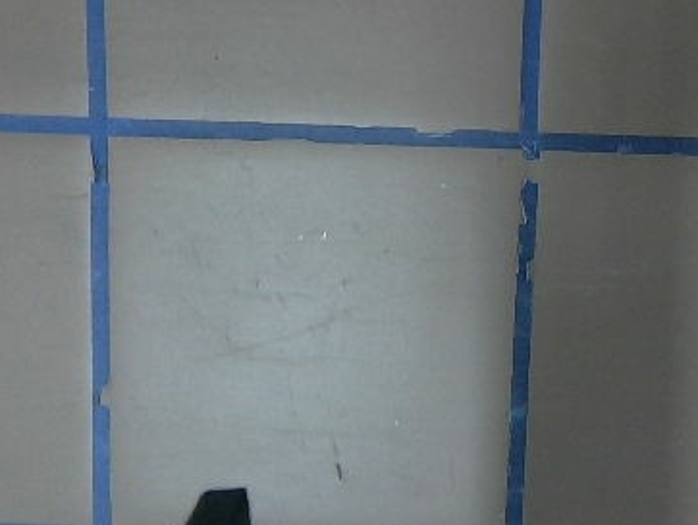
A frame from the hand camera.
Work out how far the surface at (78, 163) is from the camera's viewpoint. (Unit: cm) 51.2 centimeters
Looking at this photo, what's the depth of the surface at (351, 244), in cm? 50.1 centimeters
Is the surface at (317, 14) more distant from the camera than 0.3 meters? yes
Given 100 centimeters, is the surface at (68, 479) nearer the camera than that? yes
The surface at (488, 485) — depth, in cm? 51.9 centimeters
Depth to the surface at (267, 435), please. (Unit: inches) 20.9 inches
